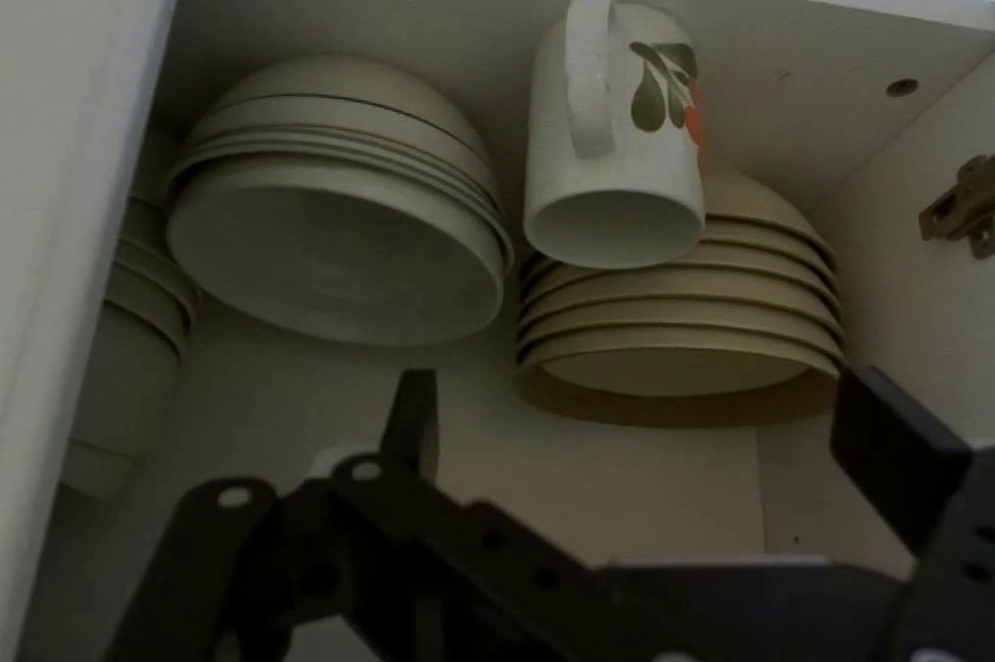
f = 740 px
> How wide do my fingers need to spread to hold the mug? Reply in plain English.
The mug: about 7.5 cm.
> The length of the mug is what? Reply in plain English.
Probably 12.4 cm.
